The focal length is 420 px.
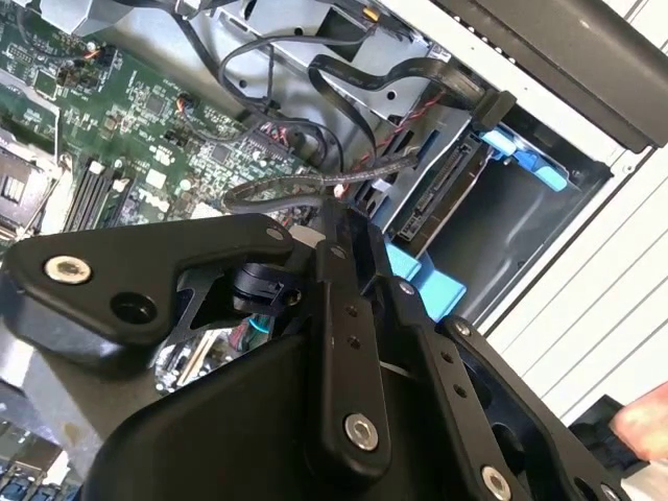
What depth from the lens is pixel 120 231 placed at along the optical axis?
8.2 centimetres

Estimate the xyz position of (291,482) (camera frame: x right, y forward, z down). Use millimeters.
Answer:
(-6, 61, 35)

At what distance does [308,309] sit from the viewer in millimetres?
98

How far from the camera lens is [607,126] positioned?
6.85 inches

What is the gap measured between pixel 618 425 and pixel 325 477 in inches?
27.74

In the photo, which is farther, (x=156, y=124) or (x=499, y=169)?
(x=156, y=124)

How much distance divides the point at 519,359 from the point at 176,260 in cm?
42.4

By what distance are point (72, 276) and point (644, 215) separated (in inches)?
17.14

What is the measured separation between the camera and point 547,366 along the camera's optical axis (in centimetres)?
42.9

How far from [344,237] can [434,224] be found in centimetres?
8.8

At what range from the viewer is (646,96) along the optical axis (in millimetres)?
169

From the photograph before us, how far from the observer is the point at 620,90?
0.550ft

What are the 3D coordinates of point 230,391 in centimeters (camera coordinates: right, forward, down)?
(-1.7, 6.9, 2.4)

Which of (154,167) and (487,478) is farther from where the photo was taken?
(154,167)

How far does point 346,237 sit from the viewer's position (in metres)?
0.138

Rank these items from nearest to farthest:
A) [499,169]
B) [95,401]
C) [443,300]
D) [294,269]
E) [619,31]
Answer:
1. [95,401]
2. [294,269]
3. [619,31]
4. [443,300]
5. [499,169]

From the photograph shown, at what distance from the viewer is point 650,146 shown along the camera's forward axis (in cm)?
17.7
